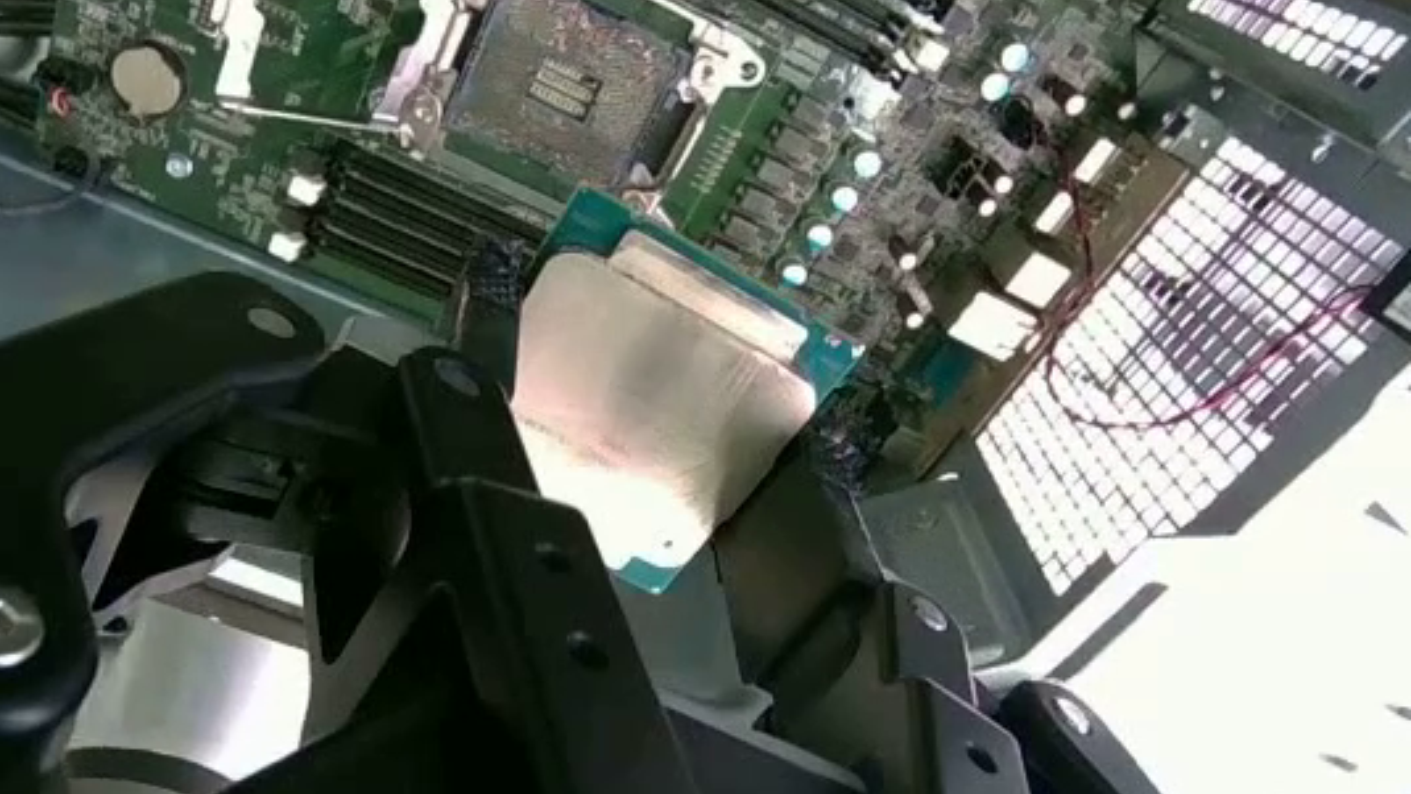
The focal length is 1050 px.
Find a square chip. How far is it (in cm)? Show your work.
Location: (570, 85)
Opposite edges: (475, 45), (658, 120)
Size in the image = sqrt((658 - 475)**2 + (120 - 45)**2) = 198 px
Real size ~ 5.8 cm
Distance from the camera = focal length * real size / size in the image = 1050 * 5.8 / 198 = 30.8 cm
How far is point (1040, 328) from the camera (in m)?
0.321
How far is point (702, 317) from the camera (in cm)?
14.2
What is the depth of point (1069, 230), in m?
0.316
